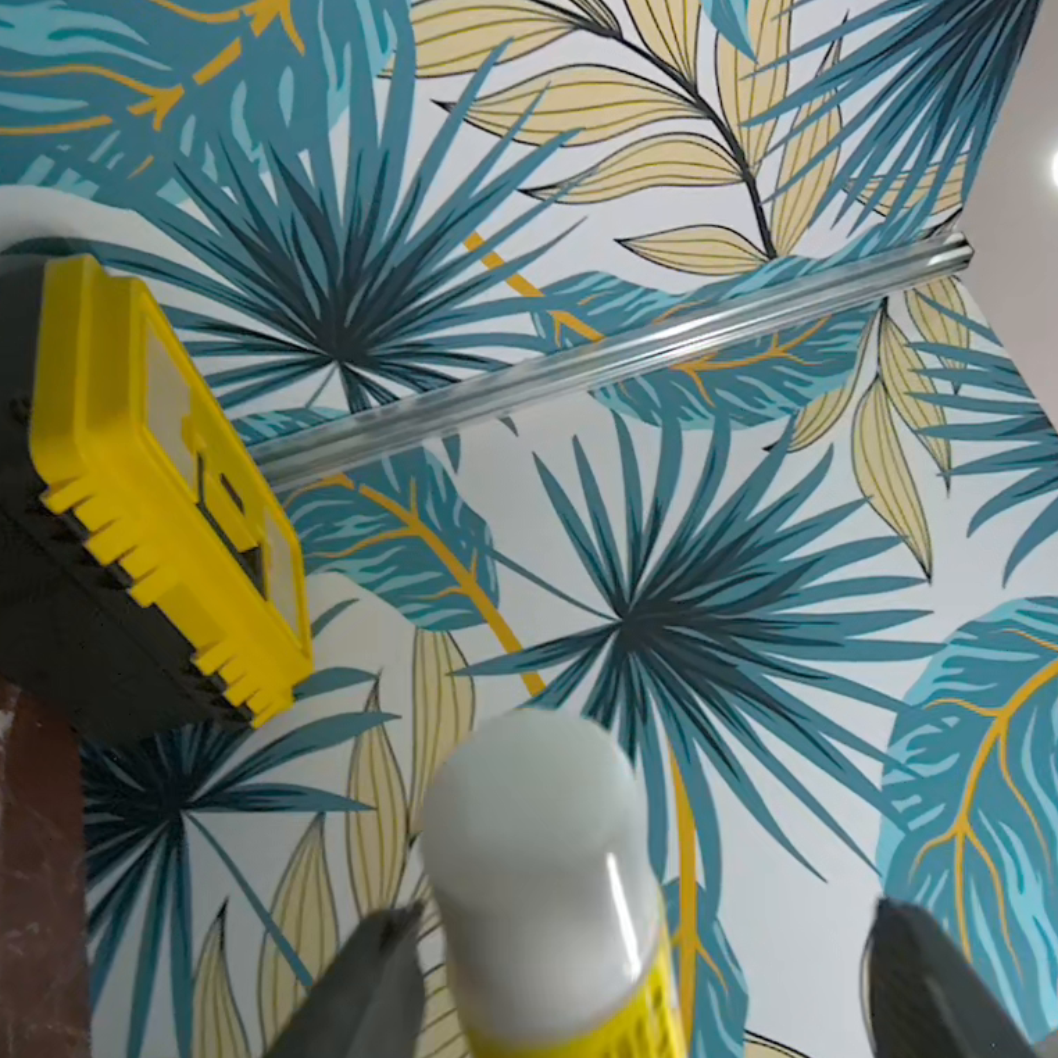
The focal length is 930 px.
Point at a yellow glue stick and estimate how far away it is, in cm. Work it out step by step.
Pixel: (539, 874)
Opposite edges: (454, 1000), (669, 965)
Span in the image = sqrt((669 - 454)^2 + (1000 - 965)^2) = 218 px
True span: about 2.2 cm
Depth = focal length * true span / span in the image = 930 * 2.2 / 218 = 9.4 cm
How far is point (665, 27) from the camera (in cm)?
69.3
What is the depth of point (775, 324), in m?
1.013
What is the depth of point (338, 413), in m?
0.922
